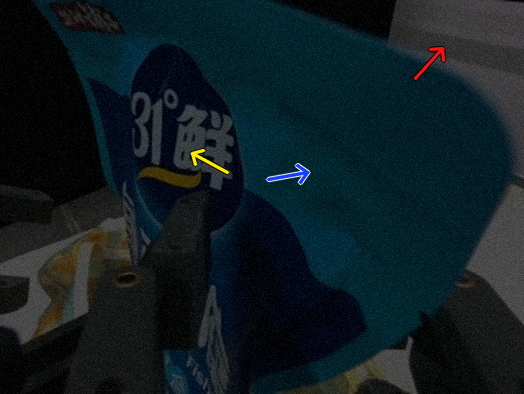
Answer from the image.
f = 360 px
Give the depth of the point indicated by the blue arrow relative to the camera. 80 millimetres
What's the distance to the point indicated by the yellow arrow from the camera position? 110 millimetres
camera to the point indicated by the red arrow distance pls 1337 millimetres
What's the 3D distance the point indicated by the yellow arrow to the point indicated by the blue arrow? 44 millimetres
